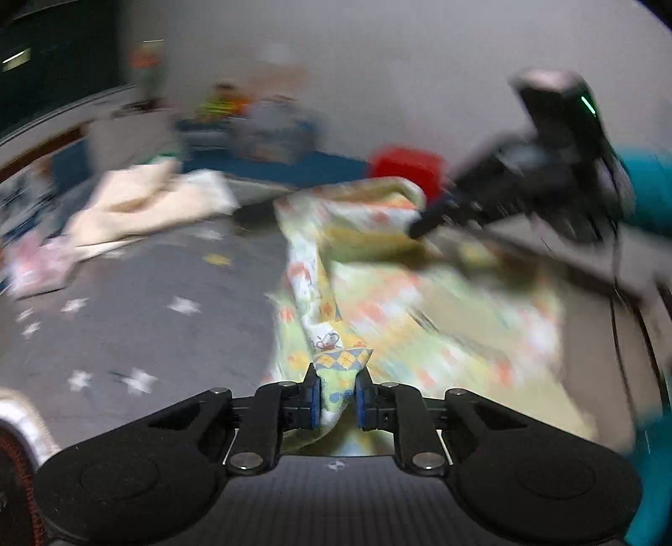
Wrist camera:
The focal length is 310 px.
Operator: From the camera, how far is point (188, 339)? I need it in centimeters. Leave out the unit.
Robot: 23.8
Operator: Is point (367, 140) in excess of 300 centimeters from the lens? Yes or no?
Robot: No.
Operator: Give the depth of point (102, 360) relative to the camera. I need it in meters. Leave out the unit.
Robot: 0.212
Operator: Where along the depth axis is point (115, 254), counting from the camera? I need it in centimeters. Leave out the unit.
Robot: 33.5
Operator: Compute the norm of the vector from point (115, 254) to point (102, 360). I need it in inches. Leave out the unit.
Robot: 7.4
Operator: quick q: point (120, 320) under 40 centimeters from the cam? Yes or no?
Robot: Yes.
